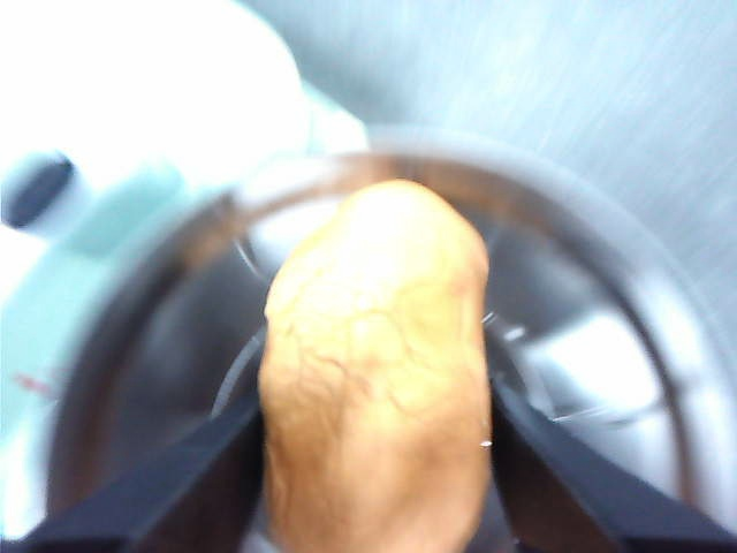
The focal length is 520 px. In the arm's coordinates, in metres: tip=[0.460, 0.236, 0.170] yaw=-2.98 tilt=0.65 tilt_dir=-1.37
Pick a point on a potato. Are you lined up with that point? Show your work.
Potato: pixel (374, 381)
Where the gripper would land if lowered straight down: (381, 399)
Offset right in the picture ≈ -0.001 m
Offset up in the picture ≈ 0.002 m
Picture right, in the arm's axes = (cos(yaw), sin(yaw)) = (cos(-2.98), sin(-2.98)) = (-0.987, -0.161)
Picture up, in the arm's axes = (-sin(yaw), cos(yaw)) = (0.161, -0.987)
Move = offset right · picture right + offset up · picture up = -0.001 · (-0.987, -0.161) + 0.002 · (0.161, -0.987) = (0.001, -0.002) m
Target = tip + move = (0.460, 0.236) + (0.001, -0.002) = (0.461, 0.234) m
Length of the move = √(0.001² + (-0.002)²) = 0.002 m
Lined up (within 0.02 m)? 0.002 < 0.02, so yes
